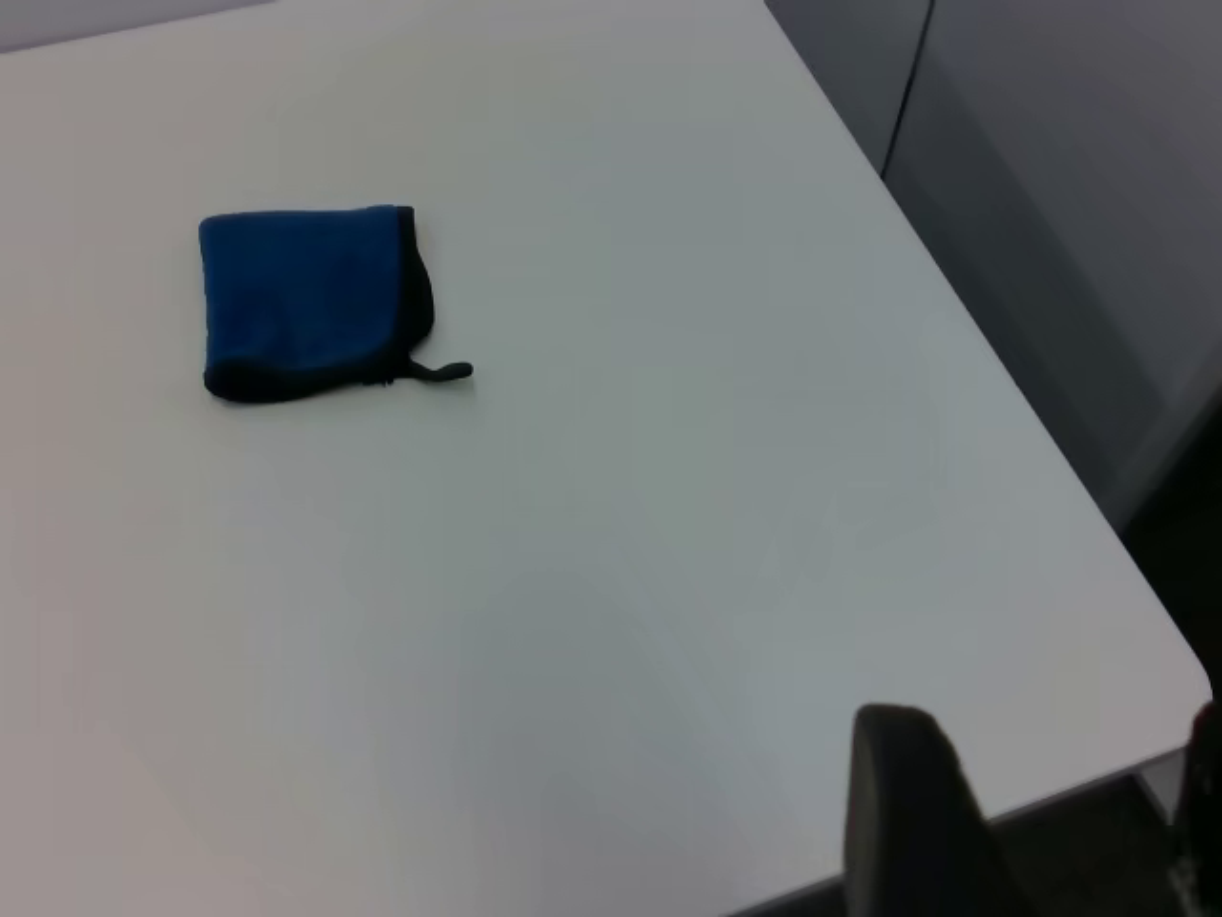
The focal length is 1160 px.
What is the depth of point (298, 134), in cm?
67.4
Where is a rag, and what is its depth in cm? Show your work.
Position in the image: (306, 302)
Edge pixels: (207, 310), (432, 298)
Size in pixels = √((432 - 207)² + (310 - 298)²) = 225 px
True size ≈ 11.1 cm
Depth = focal length · true size / size in pixels = 1160 · 11.1 / 225 = 57.2 cm
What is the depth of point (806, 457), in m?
0.561
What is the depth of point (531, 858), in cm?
45.4
